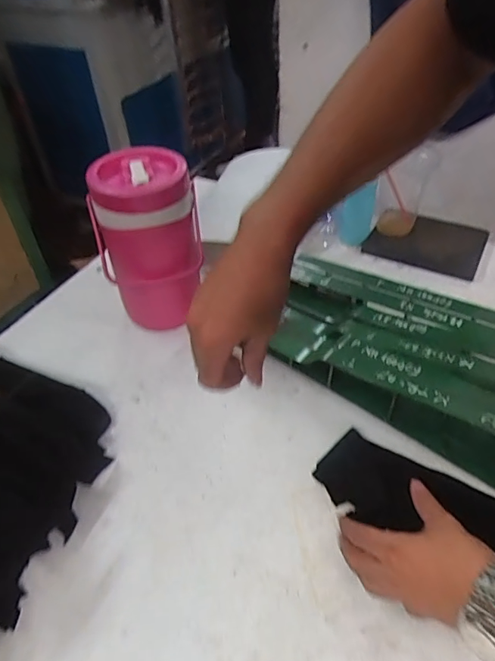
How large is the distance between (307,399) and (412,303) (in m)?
0.206

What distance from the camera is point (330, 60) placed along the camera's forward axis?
3.120ft

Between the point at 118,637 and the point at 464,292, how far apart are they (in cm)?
72.6

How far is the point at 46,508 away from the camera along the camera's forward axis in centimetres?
45.3

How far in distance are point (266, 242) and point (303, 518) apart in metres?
0.331

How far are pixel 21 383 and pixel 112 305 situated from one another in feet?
0.788

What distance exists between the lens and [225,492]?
540 millimetres

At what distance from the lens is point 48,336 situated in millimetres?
715

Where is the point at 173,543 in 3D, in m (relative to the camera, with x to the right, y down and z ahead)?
(-0.082, 0.235, 0.501)

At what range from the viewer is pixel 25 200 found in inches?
72.30

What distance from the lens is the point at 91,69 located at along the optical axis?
192.2 centimetres

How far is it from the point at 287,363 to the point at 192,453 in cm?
18.3

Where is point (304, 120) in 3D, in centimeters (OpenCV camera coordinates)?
(12.9, -47.5, 102.5)

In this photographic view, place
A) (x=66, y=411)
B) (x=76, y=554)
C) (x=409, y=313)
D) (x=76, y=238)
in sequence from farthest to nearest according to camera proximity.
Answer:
(x=76, y=238)
(x=409, y=313)
(x=66, y=411)
(x=76, y=554)

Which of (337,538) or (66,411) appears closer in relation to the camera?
(337,538)

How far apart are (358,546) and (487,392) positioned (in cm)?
23.1

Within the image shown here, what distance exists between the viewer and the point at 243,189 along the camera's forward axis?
944 mm

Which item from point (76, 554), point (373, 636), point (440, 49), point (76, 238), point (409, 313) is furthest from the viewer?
point (76, 238)

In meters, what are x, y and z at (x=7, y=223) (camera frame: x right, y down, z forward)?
(-0.850, -0.376, 1.602)

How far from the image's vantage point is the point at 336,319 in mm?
699

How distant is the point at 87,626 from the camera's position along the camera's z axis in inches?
17.52

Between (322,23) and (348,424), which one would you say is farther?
(322,23)

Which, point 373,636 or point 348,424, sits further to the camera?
point 348,424
